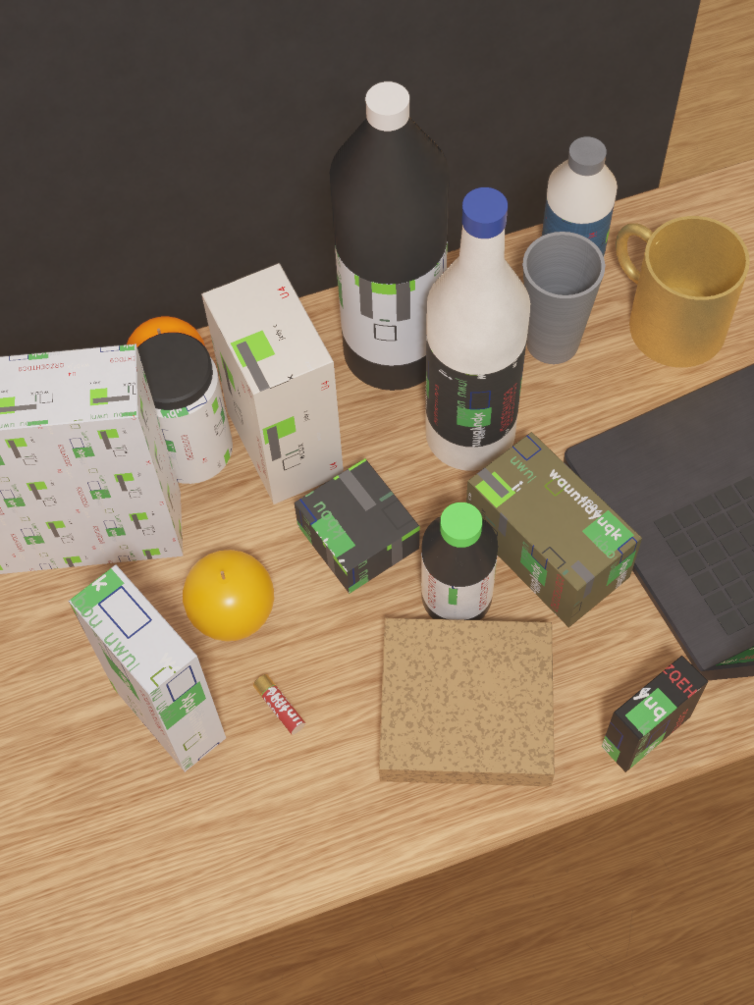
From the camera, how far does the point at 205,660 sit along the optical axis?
3.844ft

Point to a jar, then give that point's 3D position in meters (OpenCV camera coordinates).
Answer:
[188,404], at (-0.144, -0.074, 1.137)

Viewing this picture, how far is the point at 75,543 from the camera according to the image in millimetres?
1173

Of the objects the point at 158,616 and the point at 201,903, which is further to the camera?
the point at 201,903

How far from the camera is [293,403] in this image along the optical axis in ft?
3.652

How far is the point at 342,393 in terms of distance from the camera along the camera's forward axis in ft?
4.204

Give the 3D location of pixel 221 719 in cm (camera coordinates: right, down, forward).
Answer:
(-12.0, 16.8, 114.9)

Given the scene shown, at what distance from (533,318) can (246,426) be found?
25.5 cm

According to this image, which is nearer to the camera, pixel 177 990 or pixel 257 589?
pixel 257 589

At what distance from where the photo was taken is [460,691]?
3.676ft

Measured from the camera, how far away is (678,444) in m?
1.237

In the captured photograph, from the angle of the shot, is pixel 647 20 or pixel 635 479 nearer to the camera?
pixel 635 479

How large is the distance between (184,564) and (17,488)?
0.174 metres

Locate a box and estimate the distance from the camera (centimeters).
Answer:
(276, 382), 108.1 centimeters

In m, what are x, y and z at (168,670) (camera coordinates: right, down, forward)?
(-0.138, 0.111, 0.983)

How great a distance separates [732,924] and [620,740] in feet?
3.087

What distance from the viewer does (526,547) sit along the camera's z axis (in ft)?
3.746

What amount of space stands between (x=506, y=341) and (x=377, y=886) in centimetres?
41.1

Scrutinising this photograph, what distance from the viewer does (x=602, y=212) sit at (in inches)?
49.11
